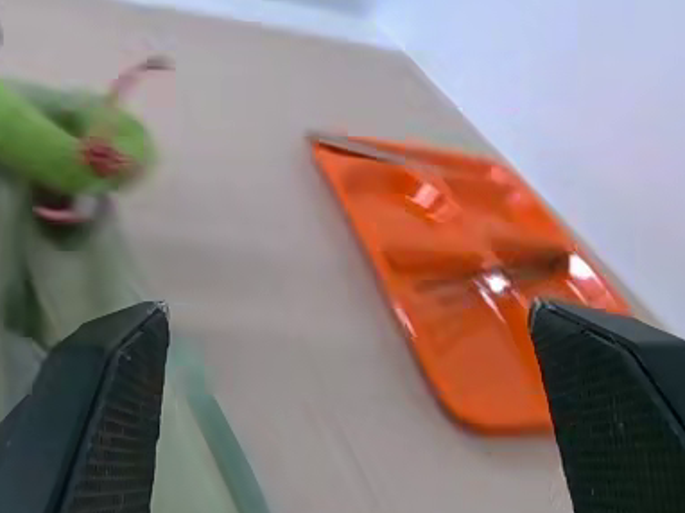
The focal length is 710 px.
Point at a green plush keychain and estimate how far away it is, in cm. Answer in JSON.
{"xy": [72, 144], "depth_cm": 25.6}
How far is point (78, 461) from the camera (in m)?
0.065
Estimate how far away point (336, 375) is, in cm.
43.8
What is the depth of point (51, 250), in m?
0.272
